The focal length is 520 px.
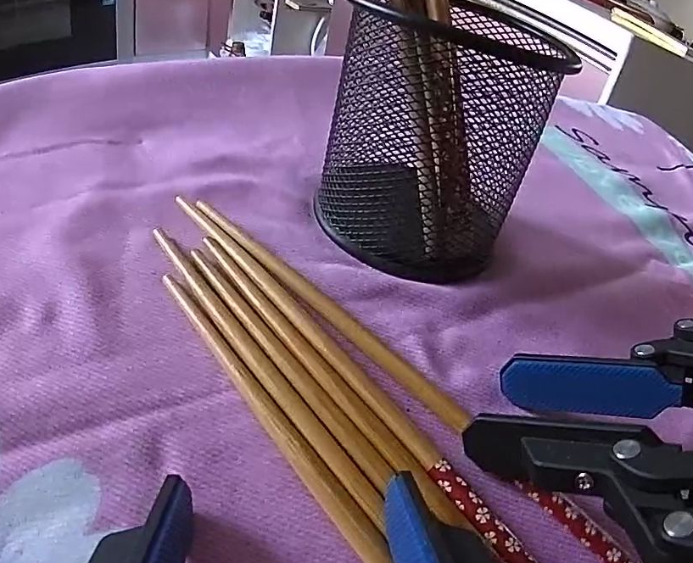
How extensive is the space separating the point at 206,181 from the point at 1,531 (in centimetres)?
16.1

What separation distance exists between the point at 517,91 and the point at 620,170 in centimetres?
25.2

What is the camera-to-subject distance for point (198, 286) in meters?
0.17

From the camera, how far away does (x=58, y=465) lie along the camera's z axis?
0.11 meters

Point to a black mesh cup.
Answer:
(443, 148)

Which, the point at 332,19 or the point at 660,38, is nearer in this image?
the point at 660,38

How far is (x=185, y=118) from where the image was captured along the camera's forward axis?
257mm

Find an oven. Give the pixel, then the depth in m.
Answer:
(27, 4), 1.573 m

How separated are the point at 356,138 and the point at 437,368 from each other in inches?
3.29

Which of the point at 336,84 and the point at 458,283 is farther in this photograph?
the point at 336,84

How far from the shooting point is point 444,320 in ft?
0.60

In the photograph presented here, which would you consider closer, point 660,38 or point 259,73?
point 259,73

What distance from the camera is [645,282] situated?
0.776 feet

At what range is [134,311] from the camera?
15.6 cm

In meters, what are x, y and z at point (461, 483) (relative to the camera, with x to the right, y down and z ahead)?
(0.032, 0.053, 0.130)

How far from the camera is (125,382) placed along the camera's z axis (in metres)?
0.14

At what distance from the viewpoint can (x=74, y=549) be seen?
0.10 meters

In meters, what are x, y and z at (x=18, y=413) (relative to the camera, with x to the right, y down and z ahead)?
(-0.089, 0.034, 0.119)

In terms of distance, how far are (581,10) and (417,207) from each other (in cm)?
67.6
